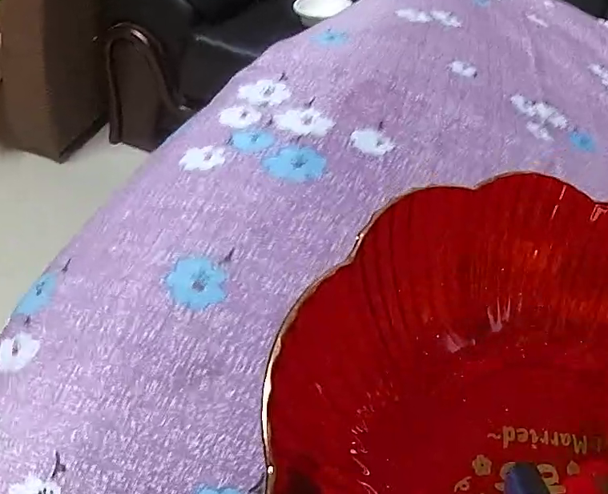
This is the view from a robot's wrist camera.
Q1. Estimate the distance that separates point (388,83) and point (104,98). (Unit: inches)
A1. 48.7in.

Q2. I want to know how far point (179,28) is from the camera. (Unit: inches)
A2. 41.0in.

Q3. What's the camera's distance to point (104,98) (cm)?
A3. 128.9cm.

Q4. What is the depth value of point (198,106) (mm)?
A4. 1144mm.

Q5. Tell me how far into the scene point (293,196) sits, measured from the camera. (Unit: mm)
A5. 206mm.

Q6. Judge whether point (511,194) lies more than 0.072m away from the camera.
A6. Yes.

